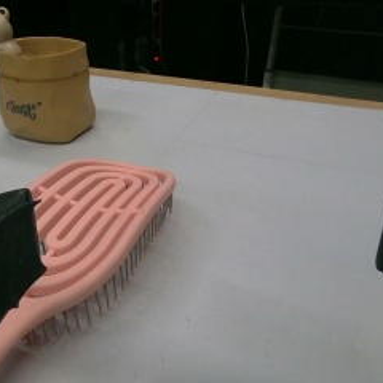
Which object, point (342, 139) or point (112, 27), has more distance to the camera? Answer in a sentence.
Given point (342, 139) and point (112, 27), the farther one from the lens is point (112, 27).
Could you tell me how far apart the brush at (93, 216) and point (193, 345) really are (cm)? Answer in a sentence.
A straight line from the brush at (93, 216) to point (193, 345) would be 7.5 cm long.
At what distance from the camera does the pot at (42, 88) appear (cm)? Answer in a sentence.
From the look of it, the pot at (42, 88) is 27.3 cm from the camera.
Please give distance of point (342, 139) from the pot at (42, 88). Answer in cm. Answer in a sentence.
The real-world distance between point (342, 139) and the pot at (42, 88) is approximately 26.4 cm.
Guess how far point (200, 283) is from the lens. Answer in cm. Answer in a sentence.
Measured from the camera, point (200, 283) is 18.0 cm away.
camera to the brush at (93, 216) distance pls
Answer in cm. Answer in a sentence.
Looking through the camera, the brush at (93, 216) is about 16.6 cm away.
